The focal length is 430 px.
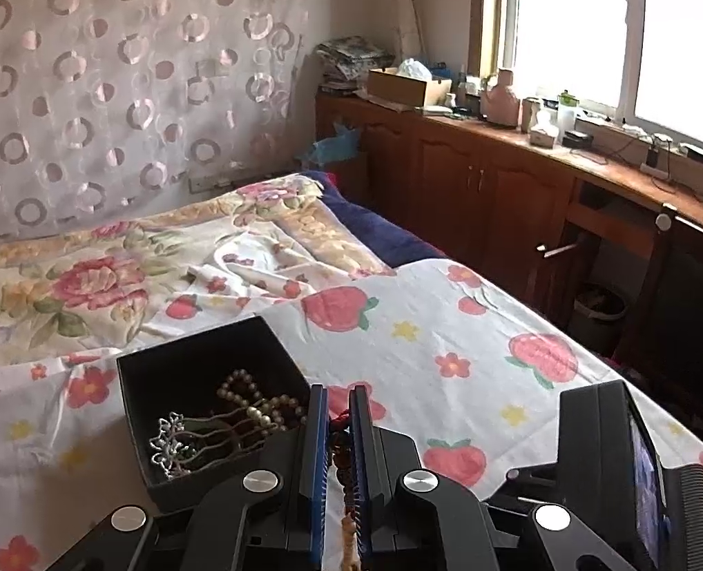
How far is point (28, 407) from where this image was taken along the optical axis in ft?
0.987

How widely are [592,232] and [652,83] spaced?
29.65 inches

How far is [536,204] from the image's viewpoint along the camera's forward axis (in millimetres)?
1347

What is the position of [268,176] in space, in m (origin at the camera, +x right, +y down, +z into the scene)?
(-0.444, -0.587, 2.202)

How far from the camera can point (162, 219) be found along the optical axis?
4.167 feet

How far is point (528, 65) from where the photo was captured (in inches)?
66.57

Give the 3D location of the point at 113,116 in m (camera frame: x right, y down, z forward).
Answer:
(-1.086, -0.785, 1.621)

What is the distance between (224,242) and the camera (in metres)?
1.150

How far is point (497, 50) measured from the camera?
1754 mm

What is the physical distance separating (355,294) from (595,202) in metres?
1.111

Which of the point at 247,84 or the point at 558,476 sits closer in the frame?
the point at 558,476

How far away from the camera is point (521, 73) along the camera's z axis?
1.599 m

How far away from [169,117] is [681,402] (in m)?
2.196

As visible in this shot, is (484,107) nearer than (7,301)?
No

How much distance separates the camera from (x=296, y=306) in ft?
1.496

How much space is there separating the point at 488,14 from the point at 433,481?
7.042ft

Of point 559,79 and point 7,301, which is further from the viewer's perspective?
point 559,79
